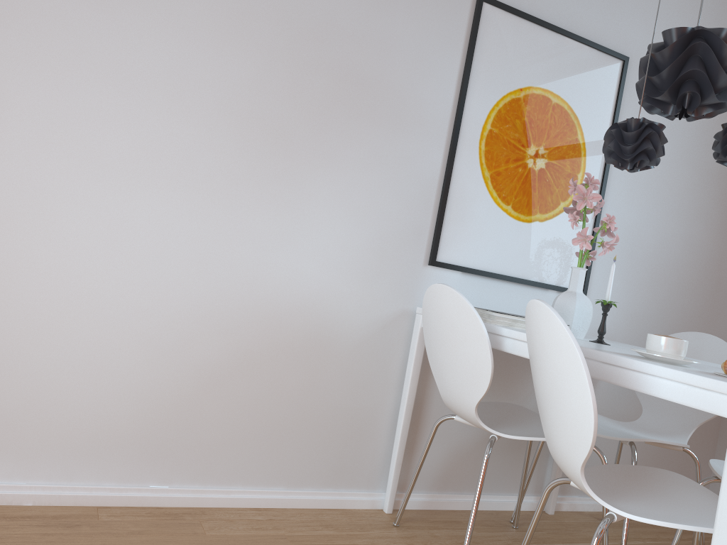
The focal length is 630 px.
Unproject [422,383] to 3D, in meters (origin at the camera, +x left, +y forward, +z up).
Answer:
(-0.30, 2.42, -0.45)

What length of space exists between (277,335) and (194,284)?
339 millimetres

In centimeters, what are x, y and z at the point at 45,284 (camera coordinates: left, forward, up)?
(88, 186, -6)

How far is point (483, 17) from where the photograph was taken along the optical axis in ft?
7.91

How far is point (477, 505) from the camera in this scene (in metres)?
1.85

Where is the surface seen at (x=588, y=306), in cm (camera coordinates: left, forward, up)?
(-83, 214, -14)

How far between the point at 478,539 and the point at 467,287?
92cm

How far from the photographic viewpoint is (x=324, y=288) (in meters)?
2.23

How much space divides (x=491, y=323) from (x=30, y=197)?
1.44m

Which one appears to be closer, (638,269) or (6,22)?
(6,22)

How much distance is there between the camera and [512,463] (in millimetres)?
2625

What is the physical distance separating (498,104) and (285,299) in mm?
1141

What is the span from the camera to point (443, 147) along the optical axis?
2.39 metres

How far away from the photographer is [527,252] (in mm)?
2570

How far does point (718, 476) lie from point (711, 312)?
1.44 meters

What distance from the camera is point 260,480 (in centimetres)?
217

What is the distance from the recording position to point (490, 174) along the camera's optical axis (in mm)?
2471

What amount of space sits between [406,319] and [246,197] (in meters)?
0.76

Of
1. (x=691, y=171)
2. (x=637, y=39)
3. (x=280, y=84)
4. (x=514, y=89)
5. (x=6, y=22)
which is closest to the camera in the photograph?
(x=6, y=22)

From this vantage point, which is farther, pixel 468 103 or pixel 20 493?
pixel 468 103

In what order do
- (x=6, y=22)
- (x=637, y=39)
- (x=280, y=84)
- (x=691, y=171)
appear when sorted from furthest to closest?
(x=691, y=171) > (x=637, y=39) > (x=280, y=84) > (x=6, y=22)

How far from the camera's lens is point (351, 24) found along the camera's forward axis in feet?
7.22
